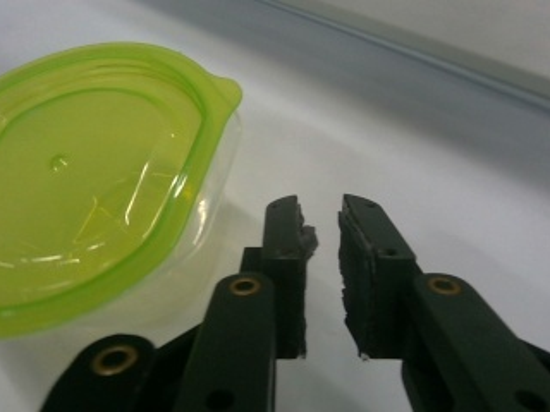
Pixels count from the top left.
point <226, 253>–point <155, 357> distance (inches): 3.9
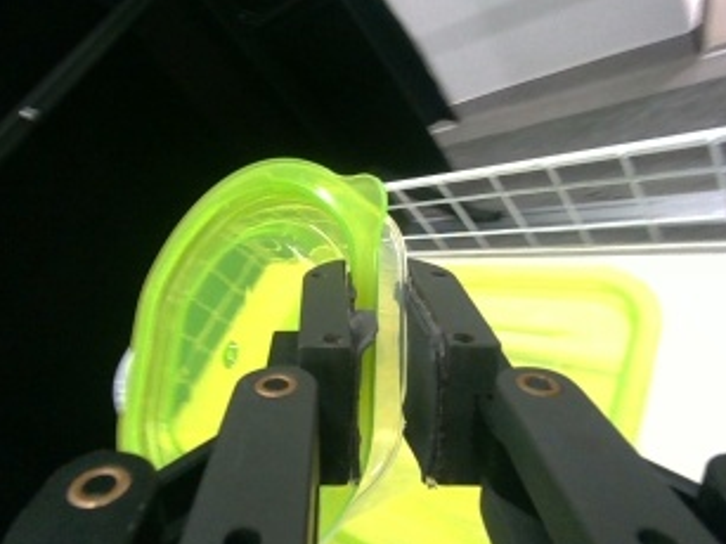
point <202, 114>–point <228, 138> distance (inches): 3.5
